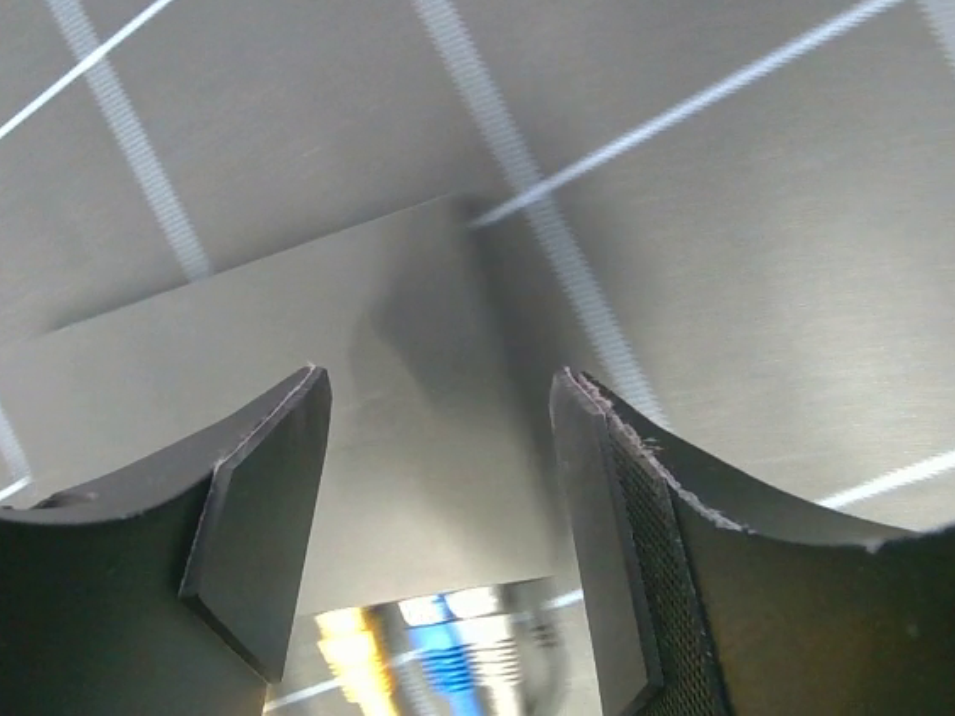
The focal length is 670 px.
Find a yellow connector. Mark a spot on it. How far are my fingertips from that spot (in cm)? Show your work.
Where the fingertips would meet: at (439, 388), depth ≈ 14.9 cm
Yellow connector: at (350, 643), depth ≈ 19.6 cm
Forward = object depth - fingertip depth = 19.6 - 14.9 = 4.7 cm
Right of the fingertips ≈ -2.7 cm
Down from the fingertips ≈ 8.2 cm
Distance = √(forward² + right² + down²) = √(4.7² + (-2.7)² + 8.2²) = 9.8 cm
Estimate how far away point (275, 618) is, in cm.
10.9
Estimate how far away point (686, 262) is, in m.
0.173
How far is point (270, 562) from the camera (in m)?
0.106
